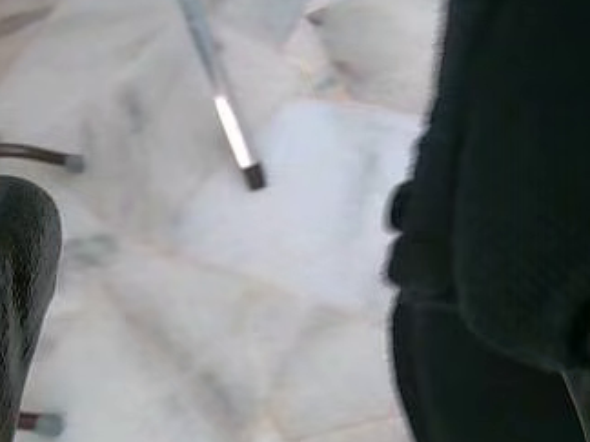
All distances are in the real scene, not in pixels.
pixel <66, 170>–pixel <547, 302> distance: 1053 mm
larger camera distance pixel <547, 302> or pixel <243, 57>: pixel <243, 57>
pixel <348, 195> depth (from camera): 904 mm
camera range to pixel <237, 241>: 917 mm
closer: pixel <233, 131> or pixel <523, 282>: pixel <523, 282>
